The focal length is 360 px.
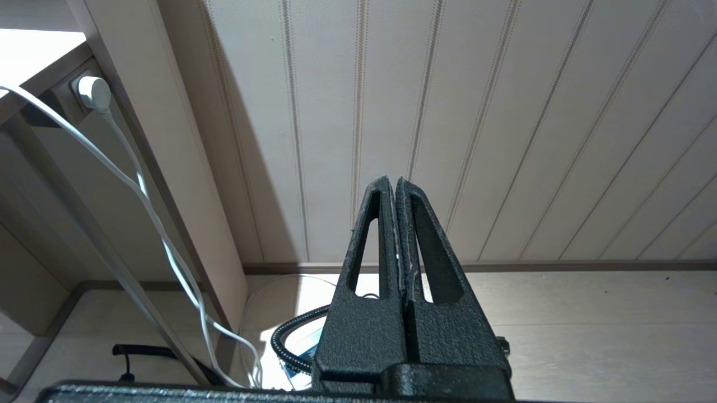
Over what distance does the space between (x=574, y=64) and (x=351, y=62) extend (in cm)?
38.4

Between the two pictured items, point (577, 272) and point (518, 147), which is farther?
point (577, 272)

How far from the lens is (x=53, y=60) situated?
0.351 meters

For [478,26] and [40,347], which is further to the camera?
[40,347]

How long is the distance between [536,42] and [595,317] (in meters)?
0.773

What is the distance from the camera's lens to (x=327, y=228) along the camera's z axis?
2.848ft

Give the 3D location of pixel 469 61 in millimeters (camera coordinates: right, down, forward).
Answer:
(183, -238, 600)

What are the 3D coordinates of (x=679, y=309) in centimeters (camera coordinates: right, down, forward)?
(88.5, 29.2, 99.2)

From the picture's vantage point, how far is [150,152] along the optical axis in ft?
1.614

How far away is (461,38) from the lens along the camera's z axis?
22.57 inches

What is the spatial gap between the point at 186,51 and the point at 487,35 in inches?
18.99

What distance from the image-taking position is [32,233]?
847 mm

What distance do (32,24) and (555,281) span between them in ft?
3.975

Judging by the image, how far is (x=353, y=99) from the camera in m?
0.639

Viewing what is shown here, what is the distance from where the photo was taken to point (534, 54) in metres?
0.599

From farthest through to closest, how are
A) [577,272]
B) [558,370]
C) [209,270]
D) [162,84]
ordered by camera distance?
[577,272] > [558,370] > [209,270] > [162,84]

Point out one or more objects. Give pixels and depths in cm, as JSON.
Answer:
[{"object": "wall plug", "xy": [90, 90], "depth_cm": 37.8}]

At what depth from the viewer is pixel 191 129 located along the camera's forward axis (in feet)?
2.055
